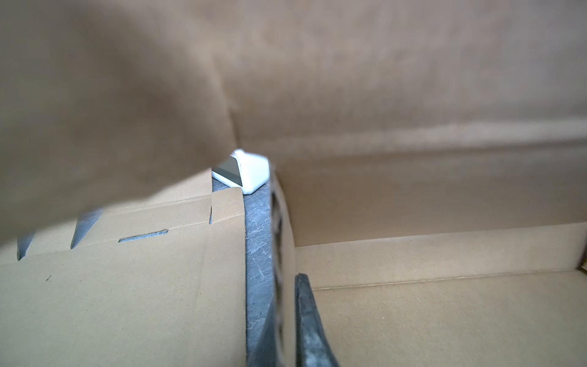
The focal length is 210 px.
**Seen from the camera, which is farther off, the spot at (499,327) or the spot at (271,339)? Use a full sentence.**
Given the spot at (499,327) and the spot at (271,339), the farther one from the lens is the spot at (499,327).

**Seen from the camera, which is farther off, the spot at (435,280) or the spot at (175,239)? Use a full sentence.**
Given the spot at (435,280) and the spot at (175,239), the farther one from the lens is the spot at (175,239).

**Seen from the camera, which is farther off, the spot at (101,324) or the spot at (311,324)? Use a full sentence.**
Given the spot at (101,324) and the spot at (311,324), the farther one from the lens is the spot at (101,324).

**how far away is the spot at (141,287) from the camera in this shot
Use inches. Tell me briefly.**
The spot at (141,287) lies at roughly 8.0in from the camera.

